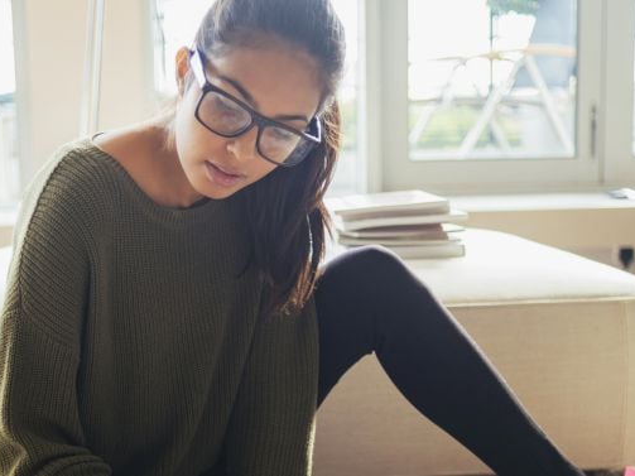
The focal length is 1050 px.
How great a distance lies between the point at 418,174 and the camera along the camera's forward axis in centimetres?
355

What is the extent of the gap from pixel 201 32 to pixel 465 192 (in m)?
2.57

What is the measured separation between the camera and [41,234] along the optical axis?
1.07 metres

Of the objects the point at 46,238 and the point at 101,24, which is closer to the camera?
the point at 46,238

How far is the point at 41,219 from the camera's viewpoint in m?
1.08

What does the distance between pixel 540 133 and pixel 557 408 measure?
2114 millimetres

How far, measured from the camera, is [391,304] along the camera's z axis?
4.26 ft

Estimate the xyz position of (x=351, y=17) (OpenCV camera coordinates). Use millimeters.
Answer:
(111, -725, 3448)

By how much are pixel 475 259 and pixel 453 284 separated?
0.75ft

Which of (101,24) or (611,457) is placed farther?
(101,24)

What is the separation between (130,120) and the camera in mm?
3175

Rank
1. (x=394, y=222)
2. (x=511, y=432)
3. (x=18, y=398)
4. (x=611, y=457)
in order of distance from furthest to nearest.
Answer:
(x=394, y=222) → (x=611, y=457) → (x=511, y=432) → (x=18, y=398)

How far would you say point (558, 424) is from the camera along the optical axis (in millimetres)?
1655

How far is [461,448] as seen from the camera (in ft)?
5.51

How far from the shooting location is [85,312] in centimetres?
112

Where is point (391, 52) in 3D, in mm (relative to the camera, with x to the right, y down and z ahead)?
(244, -611, 3466)

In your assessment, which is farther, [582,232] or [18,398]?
[582,232]

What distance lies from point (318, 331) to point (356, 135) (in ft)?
7.41

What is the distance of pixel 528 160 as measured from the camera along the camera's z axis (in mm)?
3608

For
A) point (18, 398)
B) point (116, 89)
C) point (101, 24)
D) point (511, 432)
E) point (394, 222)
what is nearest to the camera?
point (18, 398)

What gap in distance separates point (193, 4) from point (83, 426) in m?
2.41

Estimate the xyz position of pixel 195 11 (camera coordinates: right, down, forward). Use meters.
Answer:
(-0.39, -0.72, 3.34)

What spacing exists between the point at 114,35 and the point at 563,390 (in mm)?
1984
